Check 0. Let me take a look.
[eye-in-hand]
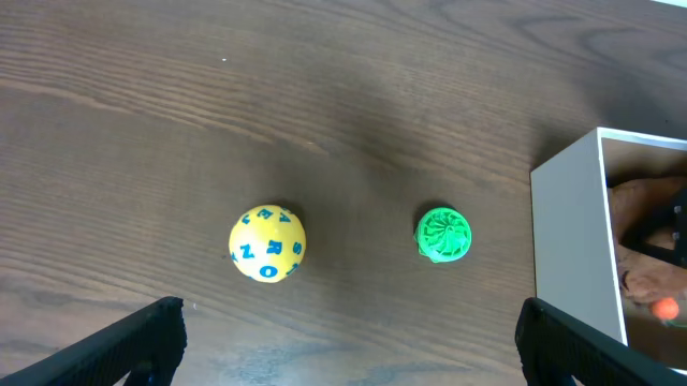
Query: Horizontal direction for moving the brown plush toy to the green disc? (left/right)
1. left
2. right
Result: 1.
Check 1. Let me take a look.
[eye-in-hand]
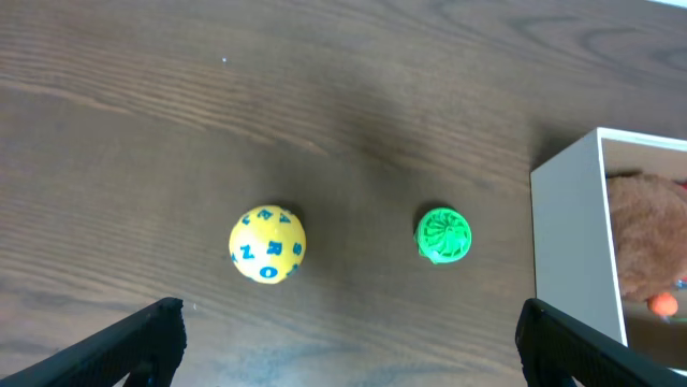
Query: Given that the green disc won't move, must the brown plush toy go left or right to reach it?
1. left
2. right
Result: 1.
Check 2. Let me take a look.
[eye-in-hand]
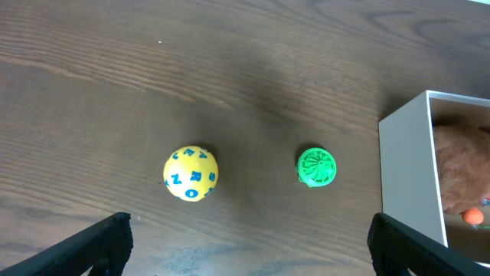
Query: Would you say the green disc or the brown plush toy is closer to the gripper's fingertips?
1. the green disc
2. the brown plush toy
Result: 1.
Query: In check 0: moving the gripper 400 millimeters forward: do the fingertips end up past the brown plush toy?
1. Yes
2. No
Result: 1.
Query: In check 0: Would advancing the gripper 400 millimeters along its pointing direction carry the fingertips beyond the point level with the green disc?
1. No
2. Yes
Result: 2.
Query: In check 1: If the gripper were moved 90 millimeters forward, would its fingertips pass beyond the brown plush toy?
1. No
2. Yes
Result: 1.
